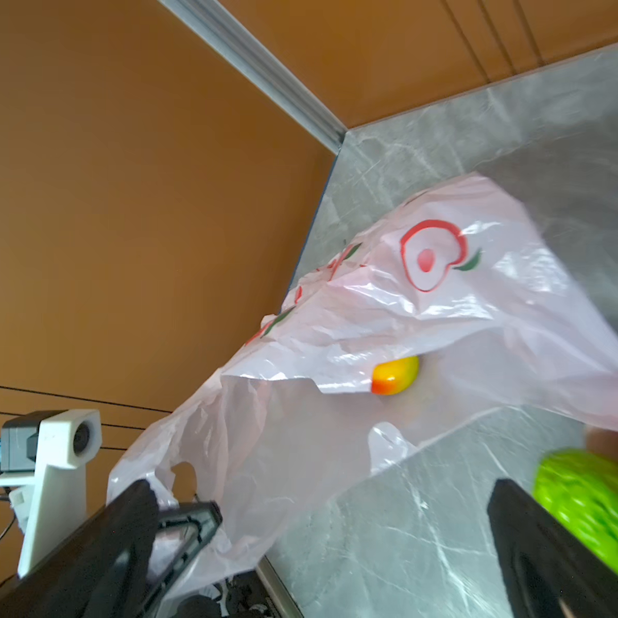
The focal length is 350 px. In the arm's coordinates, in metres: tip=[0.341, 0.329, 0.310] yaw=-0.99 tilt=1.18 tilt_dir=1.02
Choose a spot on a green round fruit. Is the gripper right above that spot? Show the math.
Green round fruit: at (591, 494)
Spot straight below the gripper: (591, 506)
Offset right in the image ≈ 0.024 m
Offset up in the image ≈ 0.004 m
Image right, in the arm's axes = (cos(yaw), sin(yaw)) = (cos(-0.99), sin(-0.99)) = (0.549, -0.836)
Image up, in the arm's axes = (-sin(yaw), cos(yaw)) = (0.836, 0.549)
Move = offset right × image right + offset up × image up = 0.024 × (0.549, -0.836) + 0.004 × (0.836, 0.549) = (0.017, -0.018) m
Goal = tip + move = (0.341, 0.329) + (0.017, -0.018) = (0.358, 0.311) m
Length of the move = √(0.017² + (-0.018)²) = 0.025 m
Lined up (within 0.02 m)? 0.025 ≥ 0.02, so no
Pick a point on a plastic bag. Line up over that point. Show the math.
Plastic bag: at (450, 286)
Spot straight below the gripper: (591, 506)
Offset right in the image ≈ -0.009 m
Offset up in the image ≈ 0.127 m
Image right, in the arm's axes = (cos(yaw), sin(yaw)) = (cos(-0.99), sin(-0.99)) = (0.549, -0.836)
Image up, in the arm's axes = (-sin(yaw), cos(yaw)) = (0.836, 0.549)
Move = offset right × image right + offset up × image up = -0.009 × (0.549, -0.836) + 0.127 × (0.836, 0.549) = (0.101, 0.077) m
Goal = tip + move = (0.341, 0.329) + (0.101, 0.077) = (0.442, 0.406) m
Length of the move = √(0.101² + 0.077²) = 0.127 m
Lined up before the move (within 0.02 m)? 0.127 ≥ 0.02, so no
